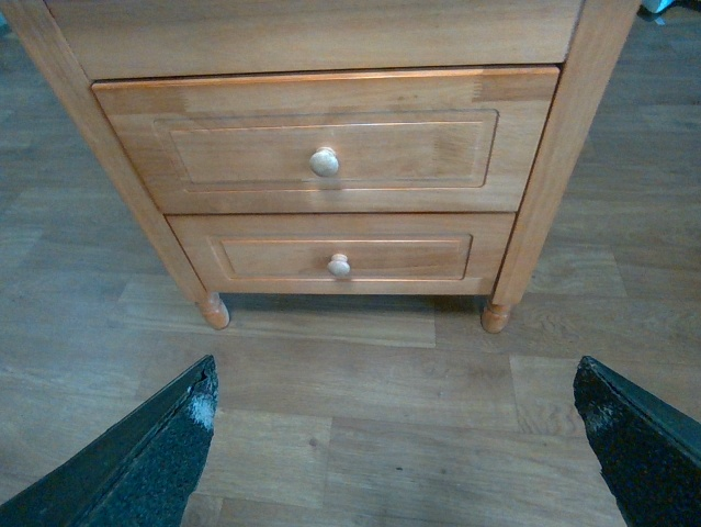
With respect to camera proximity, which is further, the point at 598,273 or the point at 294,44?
the point at 598,273

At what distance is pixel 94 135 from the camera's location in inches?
15.63

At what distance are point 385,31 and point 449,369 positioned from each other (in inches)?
17.62

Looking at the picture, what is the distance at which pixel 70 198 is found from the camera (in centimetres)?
91.0

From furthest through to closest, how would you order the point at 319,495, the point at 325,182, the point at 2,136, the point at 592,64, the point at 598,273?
the point at 2,136 → the point at 598,273 → the point at 319,495 → the point at 325,182 → the point at 592,64

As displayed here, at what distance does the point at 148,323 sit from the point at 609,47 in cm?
68.3

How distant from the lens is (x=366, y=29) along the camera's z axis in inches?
12.21

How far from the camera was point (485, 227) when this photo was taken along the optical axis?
18.09 inches

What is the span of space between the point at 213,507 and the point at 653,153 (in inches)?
39.13

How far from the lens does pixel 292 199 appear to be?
0.440m

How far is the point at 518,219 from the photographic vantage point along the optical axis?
0.446 metres

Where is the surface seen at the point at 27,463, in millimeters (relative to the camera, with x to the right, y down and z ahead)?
(-421, 262, 563)

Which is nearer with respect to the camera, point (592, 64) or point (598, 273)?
point (592, 64)

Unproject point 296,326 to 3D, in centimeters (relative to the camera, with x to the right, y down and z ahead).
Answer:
(-8.3, 9.7, 67.0)

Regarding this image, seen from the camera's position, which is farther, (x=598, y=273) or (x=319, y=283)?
(x=598, y=273)

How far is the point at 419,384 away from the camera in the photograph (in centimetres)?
59.8

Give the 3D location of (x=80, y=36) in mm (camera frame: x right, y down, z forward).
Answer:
(-203, -171, 328)

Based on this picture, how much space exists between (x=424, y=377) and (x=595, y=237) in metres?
0.398

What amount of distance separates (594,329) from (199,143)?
0.583m

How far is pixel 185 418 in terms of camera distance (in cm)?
8.3

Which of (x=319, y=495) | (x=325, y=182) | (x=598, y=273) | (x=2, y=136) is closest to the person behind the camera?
(x=325, y=182)

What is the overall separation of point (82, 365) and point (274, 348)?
0.294 metres

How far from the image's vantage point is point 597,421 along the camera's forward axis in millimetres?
90
